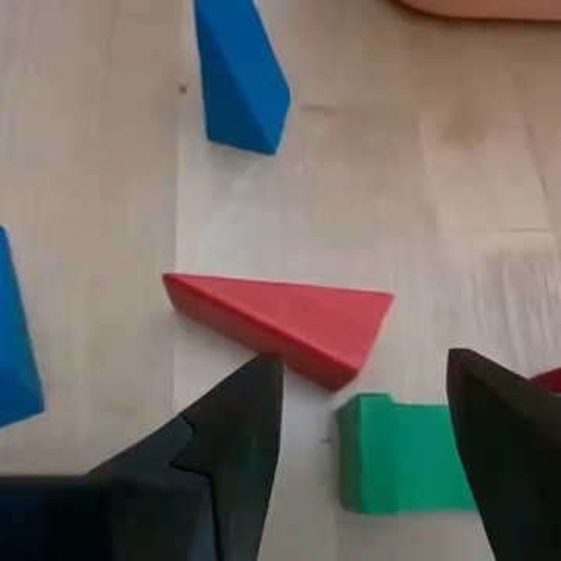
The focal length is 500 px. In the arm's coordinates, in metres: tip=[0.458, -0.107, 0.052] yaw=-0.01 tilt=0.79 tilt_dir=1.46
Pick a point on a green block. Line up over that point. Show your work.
Green block: pixel (398, 455)
Where the gripper would land: (330, 411)
Gap right in the image: about 0.017 m
Gap up in the image: about -0.014 m
Image right, in the arm's axes = (cos(yaw), sin(yaw)) = (cos(-0.01), sin(-0.01)) = (1.000, -0.010)
Image up, in the arm's axes = (-sin(yaw), cos(yaw)) = (0.010, 1.000)
Move = gap right * image right + gap up * image up = 0.017 * (1.000, -0.010) + (-0.014) * (0.010, 1.000) = (0.017, -0.014) m
Goal = tip + move = (0.458, -0.107) + (0.017, -0.014) = (0.475, -0.121) m
Length of the move = sqrt(0.017^2 + (-0.014)^2) = 0.022 m
Lined up before the move (within 0.02 m)? 0.022 >= 0.02, so no
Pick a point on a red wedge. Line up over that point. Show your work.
Red wedge: pixel (281, 321)
Where the gripper would land: (330, 411)
Gap right in the image: about -0.017 m
Gap up in the image: about 0.019 m
Image right, in the arm's axes = (cos(yaw), sin(yaw)) = (cos(-0.01), sin(-0.01)) = (1.000, -0.010)
Image up, in the arm's axes = (-sin(yaw), cos(yaw)) = (0.010, 1.000)
Move = gap right * image right + gap up * image up = -0.017 * (1.000, -0.010) + 0.019 * (0.010, 1.000) = (-0.017, 0.019) m
Goal = tip + move = (0.458, -0.107) + (-0.017, 0.019) = (0.441, -0.088) m
Length of the move = sqrt((-0.017)^2 + 0.019^2) = 0.025 m
Lined up before the move (within 0.02 m)? 0.025 >= 0.02, so no
